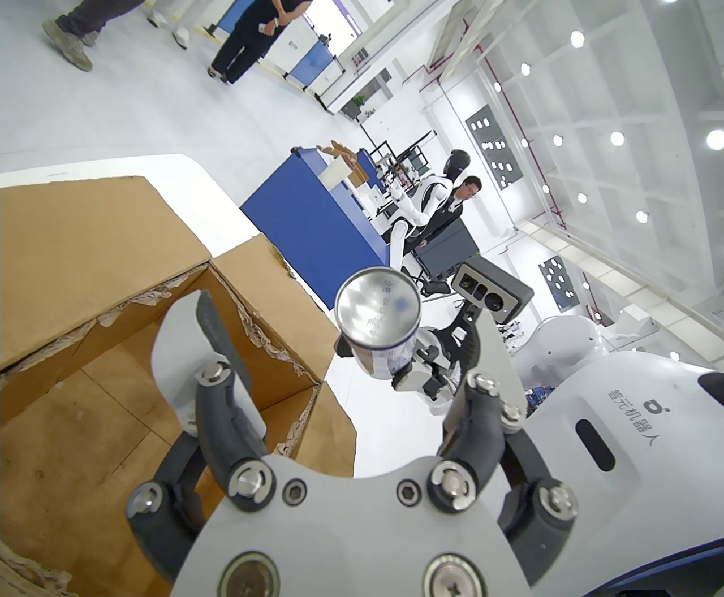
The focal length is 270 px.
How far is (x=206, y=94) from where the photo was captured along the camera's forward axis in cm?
256.6

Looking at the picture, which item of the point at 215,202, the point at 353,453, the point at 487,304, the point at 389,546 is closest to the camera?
the point at 389,546

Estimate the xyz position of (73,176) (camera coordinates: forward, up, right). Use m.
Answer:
(0.400, 0.204, -0.447)

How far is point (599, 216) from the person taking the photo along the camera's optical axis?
4.93 m

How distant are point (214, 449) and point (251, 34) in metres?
3.77

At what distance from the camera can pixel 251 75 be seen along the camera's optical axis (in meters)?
3.86

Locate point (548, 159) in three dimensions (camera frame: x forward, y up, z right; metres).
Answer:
(5.613, 3.104, 4.298)

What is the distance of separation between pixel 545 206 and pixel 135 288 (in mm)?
7882

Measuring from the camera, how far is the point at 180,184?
60.0 cm

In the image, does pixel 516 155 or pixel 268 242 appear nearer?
pixel 268 242

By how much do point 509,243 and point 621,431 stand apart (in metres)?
7.09

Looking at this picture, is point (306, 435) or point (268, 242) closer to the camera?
point (306, 435)

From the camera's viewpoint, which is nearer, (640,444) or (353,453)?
(640,444)

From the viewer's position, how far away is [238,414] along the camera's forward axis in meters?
0.08

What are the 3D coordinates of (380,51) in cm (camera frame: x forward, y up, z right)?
(500.7, 488.3, 58.3)

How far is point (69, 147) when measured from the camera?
117.3 cm

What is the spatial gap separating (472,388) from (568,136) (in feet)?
21.64

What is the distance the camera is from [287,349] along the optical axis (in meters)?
0.38

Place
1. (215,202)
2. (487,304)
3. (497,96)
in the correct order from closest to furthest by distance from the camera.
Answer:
(487,304) → (215,202) → (497,96)

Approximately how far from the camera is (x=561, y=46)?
3.41 metres

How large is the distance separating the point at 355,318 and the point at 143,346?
0.39m

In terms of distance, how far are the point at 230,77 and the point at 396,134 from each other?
4.68 metres

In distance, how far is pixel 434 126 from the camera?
6356mm
